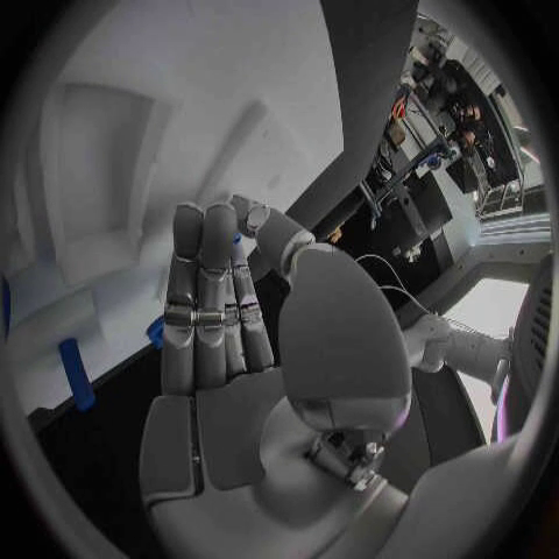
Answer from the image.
How far back is the spot at pixel (328,128) relative to the spot at pixel (255,155), as seen by the camera, in centimeters?
Answer: 2.7 cm
Say the depth of the spot at pixel (280,103). Use centimeters.
Answer: 6.5 cm
Determine whether the spot at pixel (153,327) is positioned at a distance of less than 8 cm from the camera. Reply YES or NO.
Answer: NO
Depth reading at the spot at pixel (281,162), in centimeters?
Answer: 11.5 cm
How far is the spot at pixel (304,161) from me, looking through this camera, in centimeters?
Answer: 14.0 cm
